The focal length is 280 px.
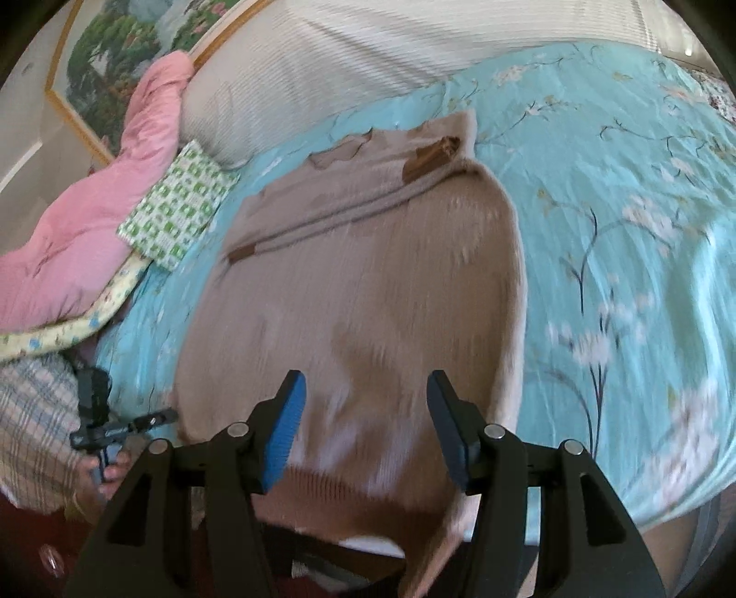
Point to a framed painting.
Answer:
(129, 60)

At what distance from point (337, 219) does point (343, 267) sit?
0.261ft

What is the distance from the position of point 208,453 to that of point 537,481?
10.0 cm

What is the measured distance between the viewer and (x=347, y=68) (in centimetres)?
48.4

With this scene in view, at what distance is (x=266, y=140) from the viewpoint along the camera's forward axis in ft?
2.178

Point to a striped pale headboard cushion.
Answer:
(345,60)

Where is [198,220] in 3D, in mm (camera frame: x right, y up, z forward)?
(-454, 231, 639)

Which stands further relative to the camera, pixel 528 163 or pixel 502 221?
pixel 528 163

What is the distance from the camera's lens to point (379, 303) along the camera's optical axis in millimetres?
226

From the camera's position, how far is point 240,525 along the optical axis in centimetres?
4.3

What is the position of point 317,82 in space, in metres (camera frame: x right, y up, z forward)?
(-0.119, 0.539, 0.519)

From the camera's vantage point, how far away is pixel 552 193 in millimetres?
198

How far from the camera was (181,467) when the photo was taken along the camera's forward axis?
6.1 centimetres

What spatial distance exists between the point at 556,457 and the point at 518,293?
4.35 inches

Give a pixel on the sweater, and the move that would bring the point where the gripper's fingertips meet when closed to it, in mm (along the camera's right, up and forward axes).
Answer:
(368,275), offset (0, 64, 127)

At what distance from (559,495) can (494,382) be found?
0.083 meters

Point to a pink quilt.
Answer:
(92, 207)

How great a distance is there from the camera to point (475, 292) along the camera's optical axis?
7.03 inches

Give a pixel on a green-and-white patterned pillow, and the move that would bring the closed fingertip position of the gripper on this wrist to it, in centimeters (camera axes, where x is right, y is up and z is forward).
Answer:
[180, 207], offset (-50.1, 30.1, 47.5)

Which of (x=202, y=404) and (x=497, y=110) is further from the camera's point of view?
(x=497, y=110)

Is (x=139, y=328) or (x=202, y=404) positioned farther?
(x=139, y=328)

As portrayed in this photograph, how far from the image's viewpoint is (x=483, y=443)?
0.071 meters
